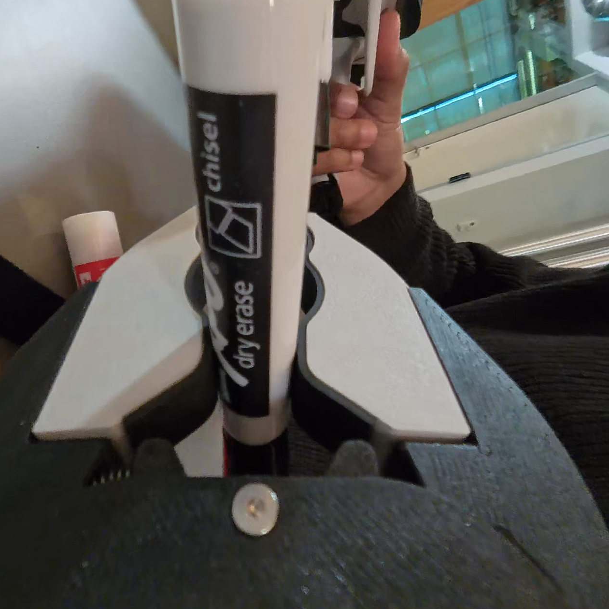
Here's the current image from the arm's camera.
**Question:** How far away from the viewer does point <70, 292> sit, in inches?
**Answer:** ~5.5 in

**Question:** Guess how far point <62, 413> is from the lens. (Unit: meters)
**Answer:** ~0.065 m

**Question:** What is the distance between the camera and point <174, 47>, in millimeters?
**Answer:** ~243 mm

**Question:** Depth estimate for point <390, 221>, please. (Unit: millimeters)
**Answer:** ~324 mm

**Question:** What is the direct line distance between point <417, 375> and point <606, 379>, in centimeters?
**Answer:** ~27.6 cm

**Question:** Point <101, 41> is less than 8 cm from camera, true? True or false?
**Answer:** False

